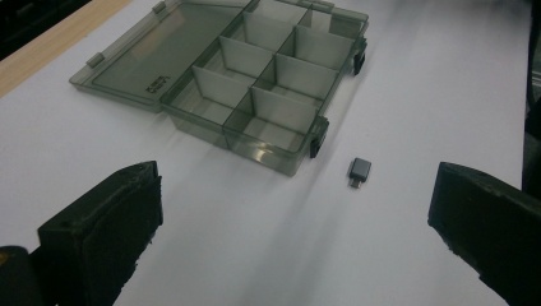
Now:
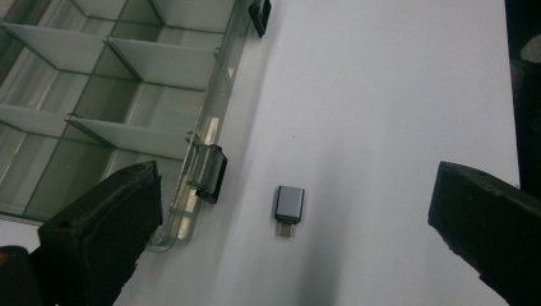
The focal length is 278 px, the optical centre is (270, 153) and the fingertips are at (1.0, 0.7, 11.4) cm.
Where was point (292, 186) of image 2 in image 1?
[364, 159]
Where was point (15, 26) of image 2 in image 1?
[225, 38]
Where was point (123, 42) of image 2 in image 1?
[283, 57]
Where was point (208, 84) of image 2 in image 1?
[329, 88]
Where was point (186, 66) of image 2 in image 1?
[313, 78]
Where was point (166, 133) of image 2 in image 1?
[301, 103]
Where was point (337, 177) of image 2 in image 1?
[392, 162]
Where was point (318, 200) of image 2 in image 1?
[377, 172]
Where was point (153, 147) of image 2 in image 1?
[279, 117]
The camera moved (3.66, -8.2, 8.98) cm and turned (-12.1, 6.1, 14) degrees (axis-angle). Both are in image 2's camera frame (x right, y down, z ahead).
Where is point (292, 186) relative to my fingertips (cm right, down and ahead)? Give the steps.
In image 1: (364, 159)
Lens distortion: small
Without the rotation = (364, 159) rotated by (12.1, -6.1, -14) degrees = (326, 81)
Disparity in y = 81 - 186 = -105 px
Pixels from centre = 81 - 153 = -72 px
Depth = (focal length * move down - pixels from centre * move ahead) / disparity = (278 * (-8.2) - (-72) * 8.98) / (-105) = (-2279.6 - (-646.56)) / (-105) = -1633.04 / (-105) = 15.6 cm
Right of the camera = (x - centre x) * depth / focal length = (292 - 270) * 15.6 / 278 = 1.2 cm
Down from the camera = (y - centre y) * depth / focal length = (186 - 153) * 15.6 / 278 = 1.9 cm
Offset = (right, down, depth) - fingertips = (1.2, 1.9, 15.6) - (1.0, 0.7, 11.4) = (0.2, 1.2, 4.2) cm
If I closed now, would that point be between the fingertips? no
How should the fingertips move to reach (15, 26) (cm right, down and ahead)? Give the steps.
In image 1: (225, 38)
Lens distortion: small
Without the rotation = (225, 38) rotated by (12.1, -6.1, -14) degrees = (148, -22)
Disparity in x = 148 - 15 = 133 px
Pixels from centre = 148 - 270 = -122 px
Depth = (focal length * move right - pixels from centre * move ahead) / disparity = (278 * 3.66 - (-122) * 8.98) / 133 = (1017.48 - (-1095.56)) / 133 = 2113.04 / 133 = 15.9 cm
Right of the camera = (x - centre x) * depth / focal length = (15 - 270) * 15.9 / 278 = -14.6 cm
Down from the camera = (y - centre y) * depth / focal length = (26 - 153) * 15.9 / 278 = -7.3 cm
Offset = (right, down, depth) - fingertips = (-14.6, -7.3, 15.9) - (1.0, 0.7, 11.4) = (-15.6, -8.0, 4.5) cm
If I closed now, would that point be between the fingertips? no
